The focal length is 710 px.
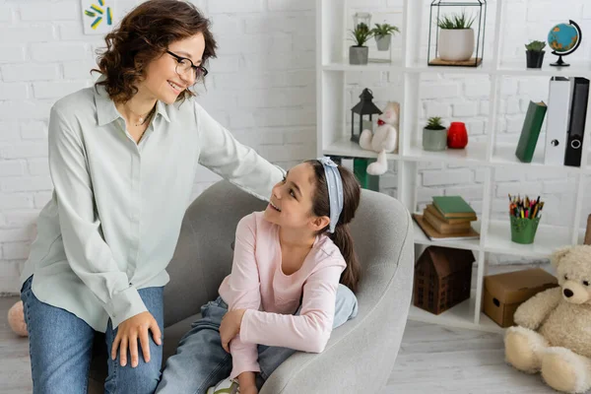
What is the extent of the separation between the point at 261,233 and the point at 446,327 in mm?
1211

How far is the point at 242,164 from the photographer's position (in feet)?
6.12

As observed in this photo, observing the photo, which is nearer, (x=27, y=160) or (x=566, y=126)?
(x=566, y=126)

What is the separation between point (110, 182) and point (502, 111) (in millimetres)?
1763

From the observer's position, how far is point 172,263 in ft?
6.31

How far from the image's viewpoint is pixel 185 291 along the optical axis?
1921mm

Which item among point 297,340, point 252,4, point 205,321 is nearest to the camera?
point 297,340

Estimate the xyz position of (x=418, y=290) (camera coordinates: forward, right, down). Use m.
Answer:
(2.66, 0.46, 0.35)

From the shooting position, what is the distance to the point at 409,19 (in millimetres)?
2332

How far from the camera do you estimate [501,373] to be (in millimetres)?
2320

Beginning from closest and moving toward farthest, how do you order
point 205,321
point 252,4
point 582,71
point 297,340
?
point 297,340 < point 205,321 < point 582,71 < point 252,4

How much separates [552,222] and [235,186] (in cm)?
161

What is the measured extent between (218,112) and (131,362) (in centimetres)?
144

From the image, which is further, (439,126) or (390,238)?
(439,126)

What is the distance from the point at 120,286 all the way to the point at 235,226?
19.0 inches

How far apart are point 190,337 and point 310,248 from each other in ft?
1.16

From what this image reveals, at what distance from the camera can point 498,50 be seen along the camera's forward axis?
2.25m

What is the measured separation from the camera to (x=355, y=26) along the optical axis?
253 centimetres

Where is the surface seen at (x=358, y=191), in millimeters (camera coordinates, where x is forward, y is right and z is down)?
(1650, 146, -13)

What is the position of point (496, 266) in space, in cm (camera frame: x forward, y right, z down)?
(305, 87, 30)

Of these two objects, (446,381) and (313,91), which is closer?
(446,381)

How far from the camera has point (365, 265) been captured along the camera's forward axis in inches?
71.1

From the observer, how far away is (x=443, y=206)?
258 cm
